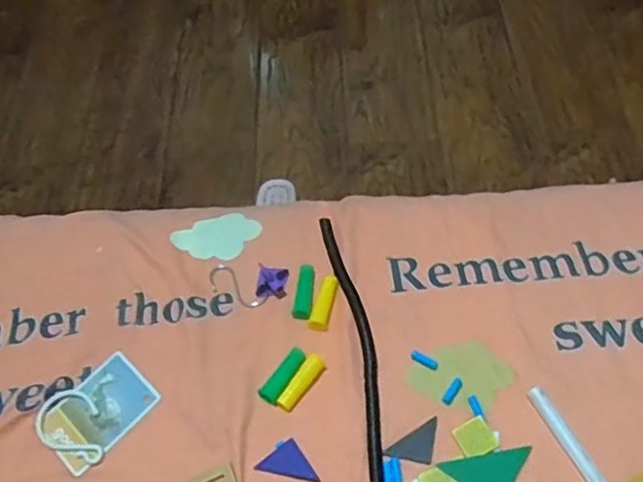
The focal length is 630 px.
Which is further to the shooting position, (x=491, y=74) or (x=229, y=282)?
(x=491, y=74)

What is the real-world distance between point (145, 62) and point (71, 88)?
19.1cm

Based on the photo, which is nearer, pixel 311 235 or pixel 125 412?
pixel 125 412

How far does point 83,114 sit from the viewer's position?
148.1 cm

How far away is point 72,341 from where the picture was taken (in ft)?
2.08

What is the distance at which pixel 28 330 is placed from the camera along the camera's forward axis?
645 millimetres

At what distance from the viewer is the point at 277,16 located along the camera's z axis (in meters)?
1.60

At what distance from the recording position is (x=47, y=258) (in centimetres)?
69.1

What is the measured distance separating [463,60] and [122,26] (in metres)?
0.88

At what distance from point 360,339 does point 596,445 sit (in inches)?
8.92

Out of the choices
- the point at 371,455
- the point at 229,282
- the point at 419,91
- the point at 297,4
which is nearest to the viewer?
the point at 371,455

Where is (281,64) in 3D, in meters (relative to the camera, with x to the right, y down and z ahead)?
(-0.097, -0.429, 1.517)

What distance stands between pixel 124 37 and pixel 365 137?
70.7cm

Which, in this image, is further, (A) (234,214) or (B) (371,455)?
(A) (234,214)

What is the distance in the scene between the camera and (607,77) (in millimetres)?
1406

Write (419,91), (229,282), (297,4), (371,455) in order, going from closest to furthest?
(371,455), (229,282), (419,91), (297,4)

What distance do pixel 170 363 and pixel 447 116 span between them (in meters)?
0.98

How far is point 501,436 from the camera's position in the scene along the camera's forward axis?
21.88 inches

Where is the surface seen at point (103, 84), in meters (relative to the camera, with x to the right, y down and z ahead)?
(-0.531, -0.380, 1.520)

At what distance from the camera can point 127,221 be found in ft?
2.32

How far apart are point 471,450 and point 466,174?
33.12 inches

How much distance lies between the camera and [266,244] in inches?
26.87

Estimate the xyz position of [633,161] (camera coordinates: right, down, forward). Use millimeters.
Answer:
(638, -162, 1280)
